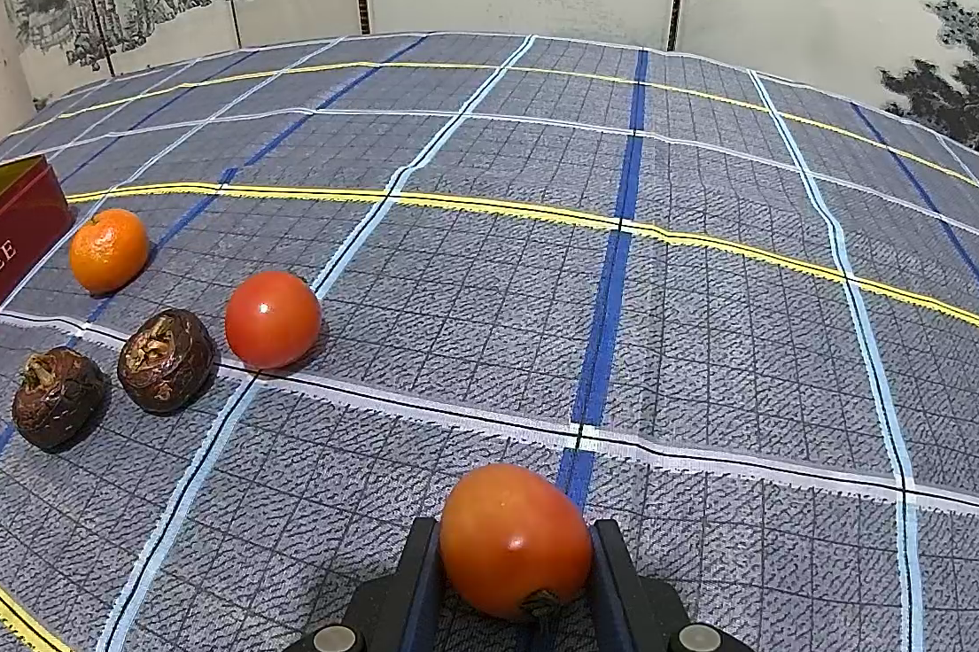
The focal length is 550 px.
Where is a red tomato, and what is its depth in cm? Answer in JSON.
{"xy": [516, 539], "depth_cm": 10.0}
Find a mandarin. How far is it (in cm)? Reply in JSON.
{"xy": [108, 249], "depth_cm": 18.1}
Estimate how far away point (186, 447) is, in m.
0.146
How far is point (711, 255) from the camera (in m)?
0.206
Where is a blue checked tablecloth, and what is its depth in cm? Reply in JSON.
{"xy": [693, 293], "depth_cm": 19.0}
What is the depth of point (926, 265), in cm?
21.5
